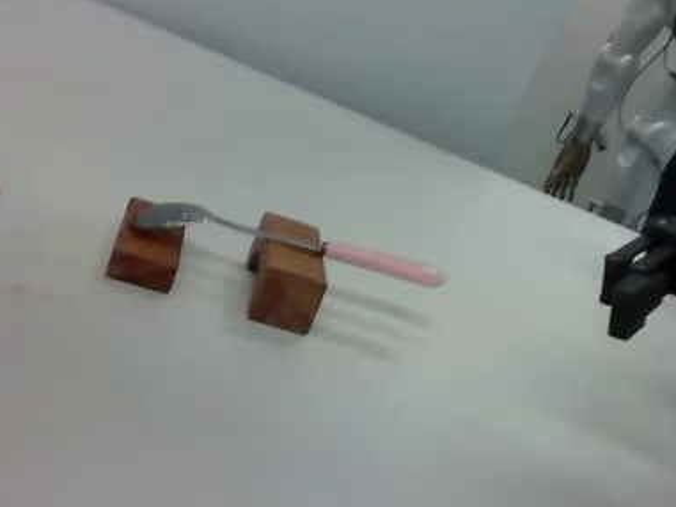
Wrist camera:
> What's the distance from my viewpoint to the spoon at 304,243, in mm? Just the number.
519
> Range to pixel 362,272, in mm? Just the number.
593
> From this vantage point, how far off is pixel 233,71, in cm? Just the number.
83.4
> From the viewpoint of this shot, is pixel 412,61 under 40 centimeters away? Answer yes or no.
No
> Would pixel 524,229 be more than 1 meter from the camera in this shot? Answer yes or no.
No
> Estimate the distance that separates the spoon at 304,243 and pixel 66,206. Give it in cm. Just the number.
12.0
